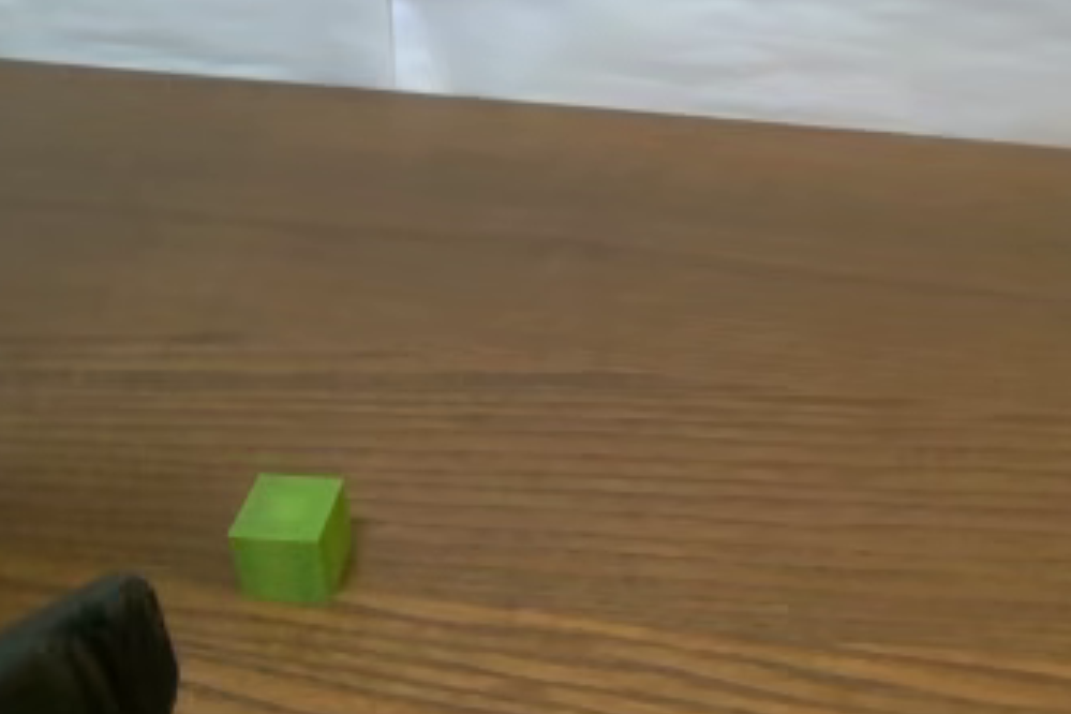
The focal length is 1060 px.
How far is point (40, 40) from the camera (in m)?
0.653
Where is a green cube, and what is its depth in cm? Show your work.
Position in the image: (287, 532)
Opposite edges: (286, 599), (292, 477)
Apparent size = sqrt((292 - 286)^2 + (599 - 477)^2) = 122 px
Physical size: about 3.6 cm
Distance from the camera = focal length * physical size / apparent size = 1060 * 3.6 / 122 = 31.3 cm
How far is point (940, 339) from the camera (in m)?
0.456
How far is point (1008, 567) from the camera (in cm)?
34.4
